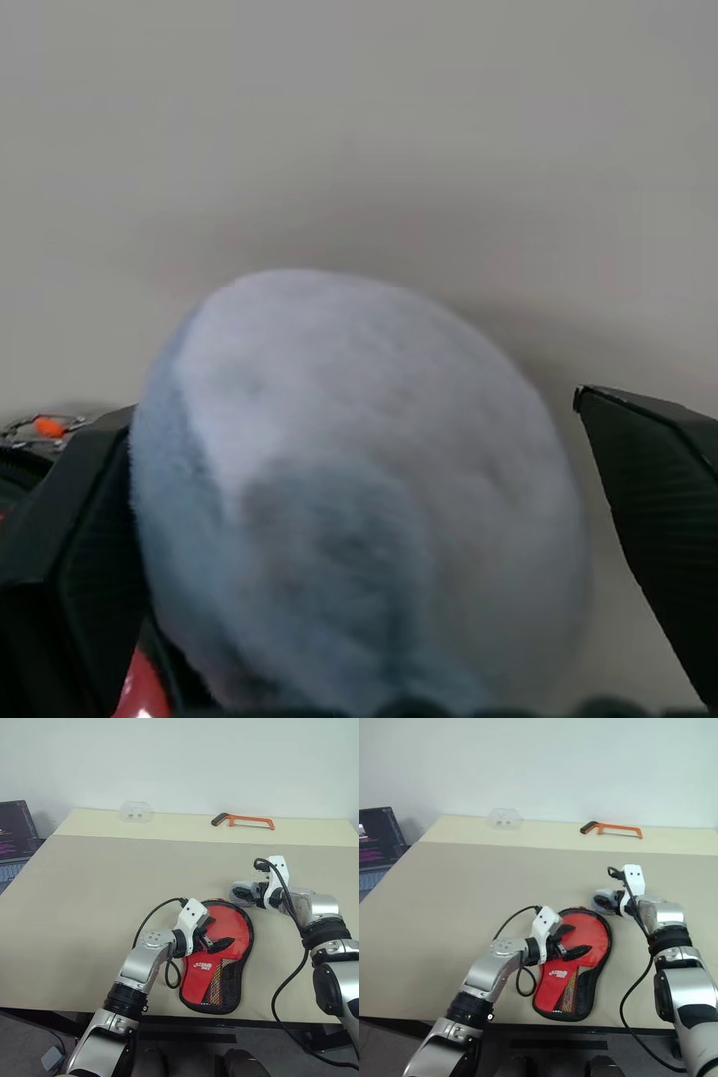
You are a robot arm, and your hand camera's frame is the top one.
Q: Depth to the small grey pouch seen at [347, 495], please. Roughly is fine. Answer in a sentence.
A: The camera is 6 cm from the small grey pouch seen at [347, 495].
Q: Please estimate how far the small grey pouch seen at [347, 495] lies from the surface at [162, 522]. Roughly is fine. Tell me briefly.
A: ~2 cm
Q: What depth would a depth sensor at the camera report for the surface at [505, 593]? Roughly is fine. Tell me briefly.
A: About 7 cm from the camera.
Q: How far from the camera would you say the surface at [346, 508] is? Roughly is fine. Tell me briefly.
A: About 6 cm.
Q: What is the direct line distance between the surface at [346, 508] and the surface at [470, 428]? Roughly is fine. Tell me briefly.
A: About 2 cm apart.
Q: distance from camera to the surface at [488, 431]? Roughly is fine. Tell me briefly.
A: 8 cm.
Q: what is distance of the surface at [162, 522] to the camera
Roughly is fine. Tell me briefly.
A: 7 cm or so.
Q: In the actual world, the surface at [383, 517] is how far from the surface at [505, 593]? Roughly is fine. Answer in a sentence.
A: It's about 2 cm.
